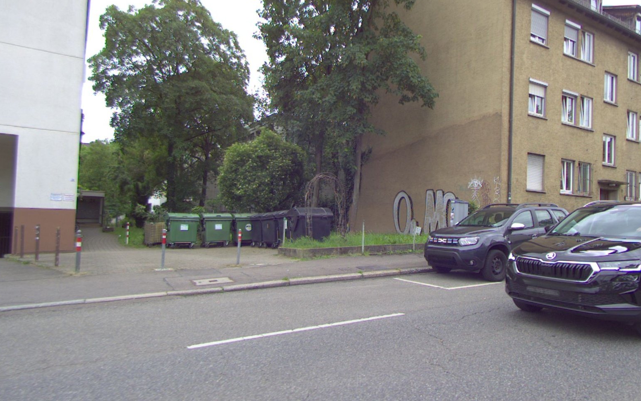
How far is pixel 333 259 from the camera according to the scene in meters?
10.9

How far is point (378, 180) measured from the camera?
21.3 meters

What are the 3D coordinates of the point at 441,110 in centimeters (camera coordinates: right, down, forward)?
(526, -375, 1760)

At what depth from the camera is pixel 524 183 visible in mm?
16005

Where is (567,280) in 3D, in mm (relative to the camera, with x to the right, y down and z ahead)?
(3186, 993, 5211)

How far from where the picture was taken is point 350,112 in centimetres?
1633

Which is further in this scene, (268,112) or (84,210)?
(84,210)

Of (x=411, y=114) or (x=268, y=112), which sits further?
(x=268, y=112)

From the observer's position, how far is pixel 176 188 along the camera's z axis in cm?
3153

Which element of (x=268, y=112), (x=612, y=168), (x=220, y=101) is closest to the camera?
(x=612, y=168)

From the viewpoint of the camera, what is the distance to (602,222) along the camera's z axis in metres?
6.94

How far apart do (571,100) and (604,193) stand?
16.8ft

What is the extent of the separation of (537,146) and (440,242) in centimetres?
995

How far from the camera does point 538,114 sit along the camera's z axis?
1622 centimetres

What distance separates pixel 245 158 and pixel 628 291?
20331mm

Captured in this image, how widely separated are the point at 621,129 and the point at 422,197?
10.7 meters

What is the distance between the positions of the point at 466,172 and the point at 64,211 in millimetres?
15366

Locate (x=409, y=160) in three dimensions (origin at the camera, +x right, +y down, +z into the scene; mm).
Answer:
(4232, -1799, 19209)

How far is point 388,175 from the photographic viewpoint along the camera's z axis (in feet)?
67.5

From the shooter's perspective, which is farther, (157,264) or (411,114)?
(411,114)

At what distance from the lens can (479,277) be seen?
893 centimetres

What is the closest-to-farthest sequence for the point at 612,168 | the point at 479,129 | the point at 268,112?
1. the point at 479,129
2. the point at 612,168
3. the point at 268,112

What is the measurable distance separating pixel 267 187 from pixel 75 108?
33.2ft
